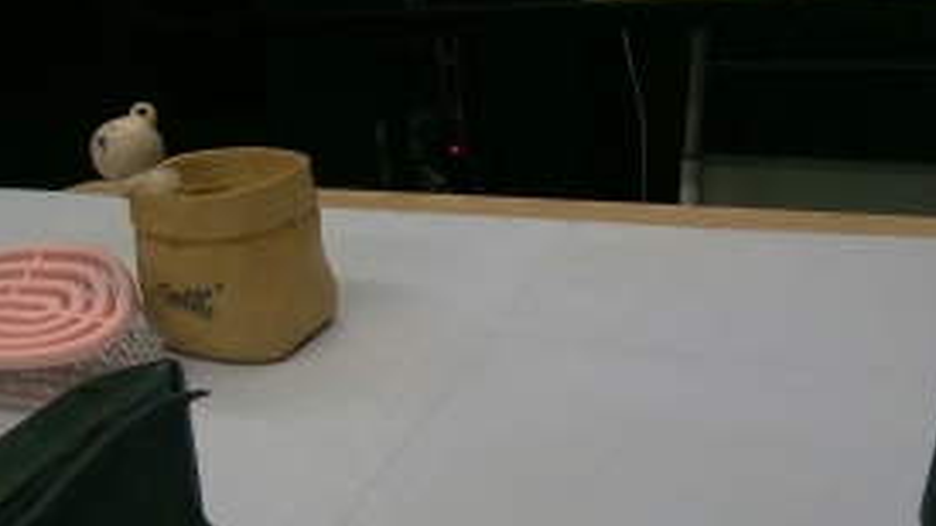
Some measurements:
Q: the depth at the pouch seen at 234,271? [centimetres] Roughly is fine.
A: 30 cm
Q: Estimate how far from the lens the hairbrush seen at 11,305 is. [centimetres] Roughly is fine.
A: 31 cm
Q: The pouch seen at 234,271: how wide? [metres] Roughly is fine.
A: 0.08 m
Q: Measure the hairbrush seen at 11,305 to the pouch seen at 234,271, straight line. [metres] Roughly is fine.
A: 0.10 m
